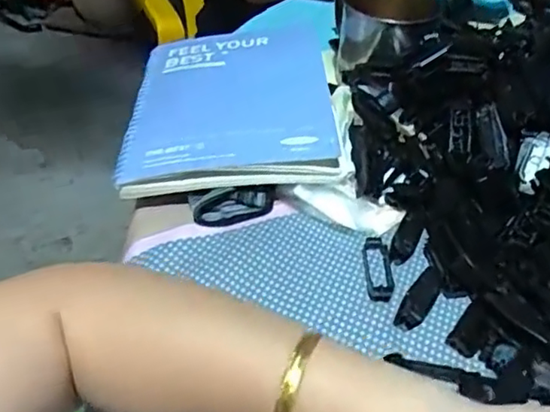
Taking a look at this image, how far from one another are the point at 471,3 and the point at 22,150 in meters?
1.60

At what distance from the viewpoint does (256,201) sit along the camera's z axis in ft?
1.50

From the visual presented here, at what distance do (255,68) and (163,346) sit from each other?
38.1cm

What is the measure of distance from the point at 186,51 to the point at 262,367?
0.39 m

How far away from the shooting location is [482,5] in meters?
0.77

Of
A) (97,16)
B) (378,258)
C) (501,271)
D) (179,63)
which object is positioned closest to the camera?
(501,271)

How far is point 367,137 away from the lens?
481 millimetres

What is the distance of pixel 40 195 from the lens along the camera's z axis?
1.98 meters

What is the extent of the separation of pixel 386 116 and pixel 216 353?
283mm

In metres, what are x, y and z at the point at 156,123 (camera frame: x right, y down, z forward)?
(-0.123, -0.086, 0.628)

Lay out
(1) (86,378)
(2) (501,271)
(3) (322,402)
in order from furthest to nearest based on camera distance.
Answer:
1. (2) (501,271)
2. (1) (86,378)
3. (3) (322,402)

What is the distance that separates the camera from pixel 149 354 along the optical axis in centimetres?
30.3

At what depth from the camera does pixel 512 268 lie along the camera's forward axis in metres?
0.38

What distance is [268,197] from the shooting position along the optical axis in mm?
462

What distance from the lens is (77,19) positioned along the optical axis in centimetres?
272.8

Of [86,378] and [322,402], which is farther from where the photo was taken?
[86,378]

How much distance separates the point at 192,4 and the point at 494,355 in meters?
1.65

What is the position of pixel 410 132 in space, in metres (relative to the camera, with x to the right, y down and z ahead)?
(0.116, -0.063, 0.504)

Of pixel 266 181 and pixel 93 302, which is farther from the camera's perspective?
pixel 266 181

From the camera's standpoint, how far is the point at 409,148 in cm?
48.8

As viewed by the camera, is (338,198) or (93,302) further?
(338,198)

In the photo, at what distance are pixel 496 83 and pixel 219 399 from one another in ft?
1.07

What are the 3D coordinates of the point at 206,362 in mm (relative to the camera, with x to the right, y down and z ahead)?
(-35, 80, 304)
